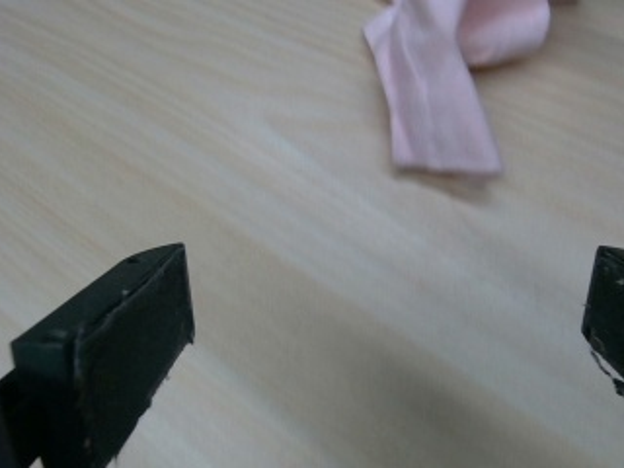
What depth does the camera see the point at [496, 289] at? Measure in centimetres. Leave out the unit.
16
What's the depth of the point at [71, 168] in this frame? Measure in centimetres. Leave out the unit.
22
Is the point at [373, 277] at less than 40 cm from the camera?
Yes
